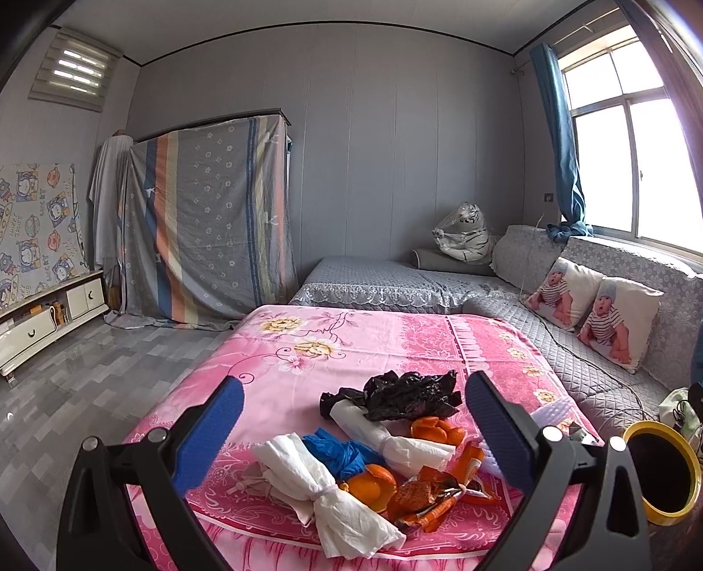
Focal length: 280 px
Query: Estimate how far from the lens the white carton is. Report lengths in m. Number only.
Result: white carton not visible
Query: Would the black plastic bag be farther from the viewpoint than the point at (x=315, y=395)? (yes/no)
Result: no
